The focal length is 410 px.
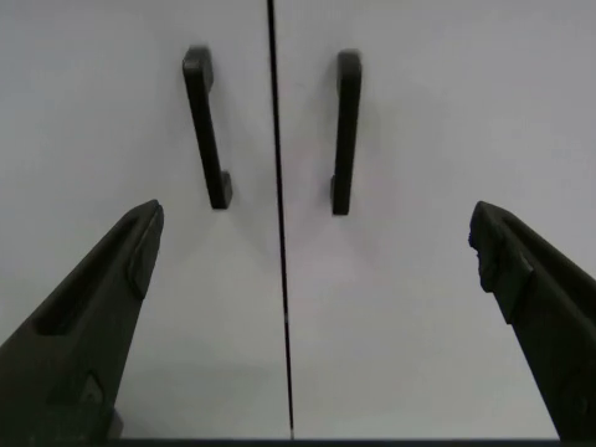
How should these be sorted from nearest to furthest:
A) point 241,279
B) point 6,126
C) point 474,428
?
point 6,126 → point 241,279 → point 474,428

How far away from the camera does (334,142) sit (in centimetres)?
25.3

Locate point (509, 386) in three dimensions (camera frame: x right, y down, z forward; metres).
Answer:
(0.216, 0.167, 0.412)

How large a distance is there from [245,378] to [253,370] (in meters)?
0.018

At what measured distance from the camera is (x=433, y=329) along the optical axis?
0.362 m

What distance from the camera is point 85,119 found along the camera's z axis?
262 millimetres

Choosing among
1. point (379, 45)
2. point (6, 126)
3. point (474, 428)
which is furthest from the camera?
point (474, 428)

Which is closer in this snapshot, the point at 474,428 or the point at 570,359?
the point at 570,359

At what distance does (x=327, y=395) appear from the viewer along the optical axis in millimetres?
443

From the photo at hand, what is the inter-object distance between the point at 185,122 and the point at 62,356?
0.211 m

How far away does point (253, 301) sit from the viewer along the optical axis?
1.160 feet

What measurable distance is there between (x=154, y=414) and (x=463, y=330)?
1.261 feet

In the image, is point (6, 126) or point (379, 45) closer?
point (379, 45)

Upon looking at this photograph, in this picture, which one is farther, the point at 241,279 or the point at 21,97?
the point at 241,279

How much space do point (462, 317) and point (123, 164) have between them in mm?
301

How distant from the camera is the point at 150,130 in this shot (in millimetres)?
264

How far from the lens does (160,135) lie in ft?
0.873

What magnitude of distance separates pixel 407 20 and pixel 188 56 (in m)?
0.118

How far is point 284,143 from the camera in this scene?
0.839 ft

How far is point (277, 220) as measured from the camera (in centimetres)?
29.4

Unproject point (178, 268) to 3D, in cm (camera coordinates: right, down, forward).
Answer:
(-10.1, 3.8, 33.7)

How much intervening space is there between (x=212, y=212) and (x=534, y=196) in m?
0.223

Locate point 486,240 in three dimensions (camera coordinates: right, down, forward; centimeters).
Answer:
(5.3, 0.5, 11.5)
